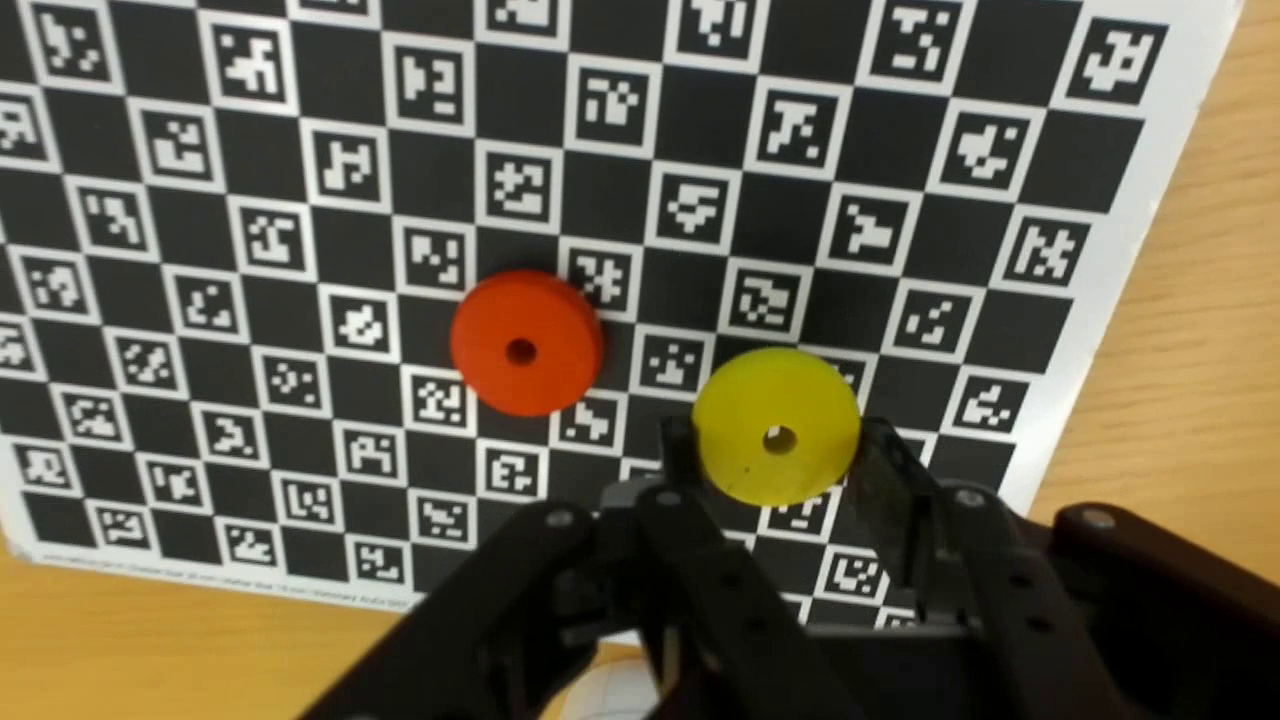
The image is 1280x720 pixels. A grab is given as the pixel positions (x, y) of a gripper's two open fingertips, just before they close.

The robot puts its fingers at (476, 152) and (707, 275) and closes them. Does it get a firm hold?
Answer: No

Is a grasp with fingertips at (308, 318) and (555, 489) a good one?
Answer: No

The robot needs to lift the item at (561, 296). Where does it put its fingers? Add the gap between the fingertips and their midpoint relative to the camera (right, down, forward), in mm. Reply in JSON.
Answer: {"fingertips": [[421, 279], [634, 390]], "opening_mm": 59, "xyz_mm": [-28, -7, 181]}

